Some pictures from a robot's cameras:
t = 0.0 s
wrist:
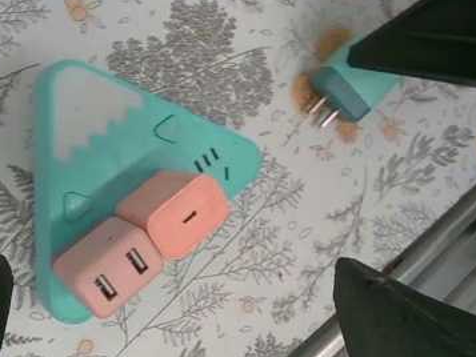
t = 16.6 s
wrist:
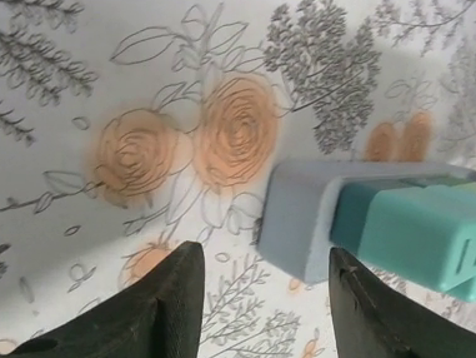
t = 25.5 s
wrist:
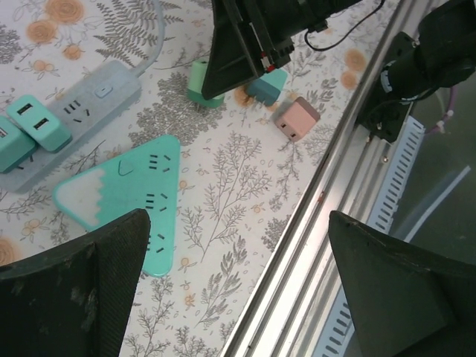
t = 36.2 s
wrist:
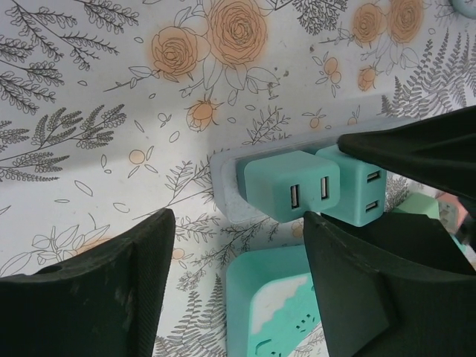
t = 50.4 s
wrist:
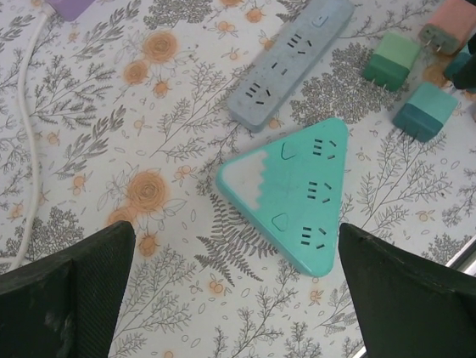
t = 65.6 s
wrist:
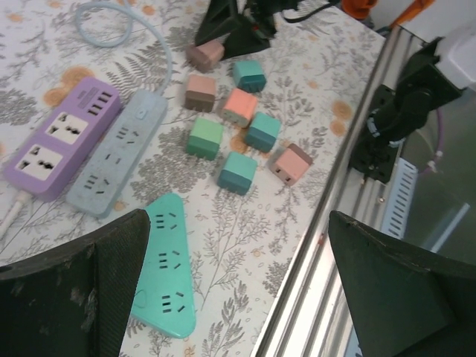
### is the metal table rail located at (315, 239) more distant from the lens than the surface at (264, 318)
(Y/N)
Y.

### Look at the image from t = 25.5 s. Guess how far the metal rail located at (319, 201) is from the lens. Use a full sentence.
Relative to the camera, the metal rail located at (319, 201) sits at a depth of 394 mm.

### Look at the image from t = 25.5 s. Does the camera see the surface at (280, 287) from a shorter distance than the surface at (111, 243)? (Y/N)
N.

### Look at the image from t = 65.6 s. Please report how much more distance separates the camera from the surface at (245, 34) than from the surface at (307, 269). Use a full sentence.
Compared with the surface at (307, 269), the surface at (245, 34) is farther from the lens by 71 mm.

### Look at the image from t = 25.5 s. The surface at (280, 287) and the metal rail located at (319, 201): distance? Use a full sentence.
Going straight from the surface at (280, 287) to the metal rail located at (319, 201) covers 123 mm.

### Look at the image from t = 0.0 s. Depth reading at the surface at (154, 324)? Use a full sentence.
The distance between the lens and the surface at (154, 324) is 308 mm.

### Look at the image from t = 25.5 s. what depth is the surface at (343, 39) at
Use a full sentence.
From where the picture was taken, the surface at (343, 39) is about 452 mm away.

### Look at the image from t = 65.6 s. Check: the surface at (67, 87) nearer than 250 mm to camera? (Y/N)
N.

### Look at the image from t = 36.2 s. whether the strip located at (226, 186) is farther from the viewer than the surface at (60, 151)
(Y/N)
Y.

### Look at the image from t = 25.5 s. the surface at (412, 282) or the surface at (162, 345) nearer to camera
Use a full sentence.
Of the surface at (412, 282) and the surface at (162, 345), the one in front from the camera's view is the surface at (412, 282).

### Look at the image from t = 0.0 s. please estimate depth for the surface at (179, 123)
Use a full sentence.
The surface at (179, 123) has a depth from the camera of 284 mm.

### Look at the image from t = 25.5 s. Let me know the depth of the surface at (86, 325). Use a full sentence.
The surface at (86, 325) has a depth from the camera of 90 mm.

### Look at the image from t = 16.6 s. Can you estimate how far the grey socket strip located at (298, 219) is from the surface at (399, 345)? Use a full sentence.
As the crow flies, the surface at (399, 345) to the grey socket strip located at (298, 219) is 112 mm.

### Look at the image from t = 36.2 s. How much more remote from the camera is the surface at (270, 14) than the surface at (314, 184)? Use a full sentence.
Taking the surface at (314, 184) as the reference, the surface at (270, 14) is farther away by 37 mm.

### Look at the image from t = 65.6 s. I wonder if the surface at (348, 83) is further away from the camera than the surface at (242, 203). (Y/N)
Y.

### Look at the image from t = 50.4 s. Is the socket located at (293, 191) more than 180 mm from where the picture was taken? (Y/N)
Y.

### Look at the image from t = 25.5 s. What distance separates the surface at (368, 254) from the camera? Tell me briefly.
The surface at (368, 254) sits 101 mm from the camera.

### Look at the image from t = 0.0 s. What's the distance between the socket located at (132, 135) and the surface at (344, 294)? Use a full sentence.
From the socket located at (132, 135) to the surface at (344, 294) it is 163 mm.

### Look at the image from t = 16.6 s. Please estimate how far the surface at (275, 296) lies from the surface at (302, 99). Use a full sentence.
The surface at (275, 296) and the surface at (302, 99) sit about 89 mm from each other.

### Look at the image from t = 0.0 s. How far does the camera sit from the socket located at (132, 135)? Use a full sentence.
The camera is separated from the socket located at (132, 135) by 272 mm.

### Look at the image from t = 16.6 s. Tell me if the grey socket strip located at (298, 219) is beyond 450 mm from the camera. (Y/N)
N.

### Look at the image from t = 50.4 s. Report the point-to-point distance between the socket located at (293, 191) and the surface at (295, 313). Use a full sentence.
The vector from the socket located at (293, 191) to the surface at (295, 313) has a length of 118 mm.

